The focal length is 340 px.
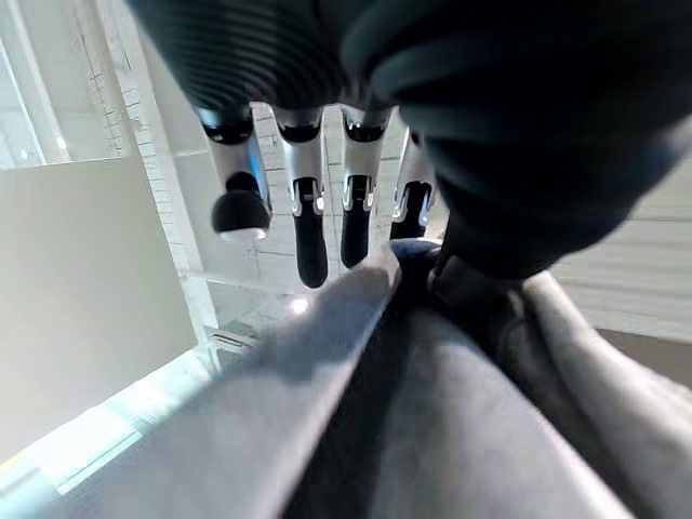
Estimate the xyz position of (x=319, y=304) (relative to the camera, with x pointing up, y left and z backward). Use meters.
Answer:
(-0.006, 0.008, -0.077)

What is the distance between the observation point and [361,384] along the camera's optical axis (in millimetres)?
68

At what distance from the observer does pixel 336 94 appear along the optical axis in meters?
0.08

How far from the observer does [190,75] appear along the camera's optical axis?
0.253ft

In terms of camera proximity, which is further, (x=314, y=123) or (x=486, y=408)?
(x=314, y=123)

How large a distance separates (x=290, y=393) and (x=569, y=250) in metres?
0.06

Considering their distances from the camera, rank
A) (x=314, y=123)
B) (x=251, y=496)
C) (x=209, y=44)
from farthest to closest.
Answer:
1. (x=314, y=123)
2. (x=209, y=44)
3. (x=251, y=496)

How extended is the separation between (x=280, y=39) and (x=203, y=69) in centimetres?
2.1

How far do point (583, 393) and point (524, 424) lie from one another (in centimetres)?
1.6

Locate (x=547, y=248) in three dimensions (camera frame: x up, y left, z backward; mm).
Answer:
(6, -39, -68)

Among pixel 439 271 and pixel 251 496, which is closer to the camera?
pixel 251 496

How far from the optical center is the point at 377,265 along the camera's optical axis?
0.09 metres

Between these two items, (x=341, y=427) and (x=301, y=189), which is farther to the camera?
(x=301, y=189)

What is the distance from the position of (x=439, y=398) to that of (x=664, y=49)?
0.06 meters

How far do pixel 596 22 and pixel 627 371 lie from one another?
5.9 centimetres

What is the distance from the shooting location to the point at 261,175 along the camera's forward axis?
0.434 ft

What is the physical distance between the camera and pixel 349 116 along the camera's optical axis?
0.13m

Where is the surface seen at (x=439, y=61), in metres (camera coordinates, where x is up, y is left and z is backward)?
(0.033, -0.013, -0.052)

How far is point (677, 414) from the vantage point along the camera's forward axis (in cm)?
5.7

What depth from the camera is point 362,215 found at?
0.585 ft

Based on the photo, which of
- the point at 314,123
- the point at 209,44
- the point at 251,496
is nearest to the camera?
the point at 251,496

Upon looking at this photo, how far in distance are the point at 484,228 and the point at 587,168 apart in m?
0.02

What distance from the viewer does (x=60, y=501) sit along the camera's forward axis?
1.86 inches
